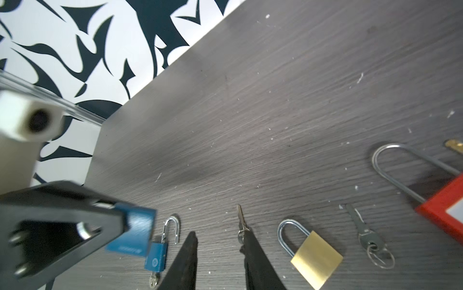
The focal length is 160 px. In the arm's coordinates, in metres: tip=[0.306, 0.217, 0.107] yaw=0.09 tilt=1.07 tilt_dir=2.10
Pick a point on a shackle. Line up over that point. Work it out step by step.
Shackle: pixel (288, 221)
Going straight down, the gripper lands at: (280, 235)
Error right in the image ~ 0.010 m
Error up in the image ~ 0.012 m
Image right, in the arm's axes = (cos(yaw), sin(yaw)) = (cos(0.09), sin(0.09)) = (0.996, 0.090)
Image up, in the arm's axes = (-sin(yaw), cos(yaw)) = (-0.090, 0.996)
Move = error right * image right + error up * image up = 0.010 * (0.996, 0.090) + 0.012 * (-0.090, 0.996) = (0.009, 0.013) m
Target = tip + move = (0.306, 0.217) + (0.009, 0.013) = (0.315, 0.230) m
Length of the move = sqrt(0.009**2 + 0.013**2) = 0.016 m
Lined up already (within 0.02 m)? 0.016 < 0.02, so yes
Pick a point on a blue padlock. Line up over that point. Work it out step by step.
Blue padlock: pixel (155, 261)
Going straight down, the gripper lands at: (280, 235)
Error right in the image ~ -0.187 m
Error up in the image ~ -0.032 m
Image right, in the arm's axes = (cos(yaw), sin(yaw)) = (cos(0.09), sin(0.09)) = (0.996, 0.090)
Image up, in the arm's axes = (-sin(yaw), cos(yaw)) = (-0.090, 0.996)
Move = error right * image right + error up * image up = -0.187 * (0.996, 0.090) + (-0.032) * (-0.090, 0.996) = (-0.183, -0.049) m
Target = tip + move = (0.306, 0.217) + (-0.183, -0.049) = (0.123, 0.168) m
Length of the move = sqrt((-0.183)**2 + (-0.049)**2) = 0.189 m
Lined up already (within 0.02 m)? 0.189 >= 0.02, so no
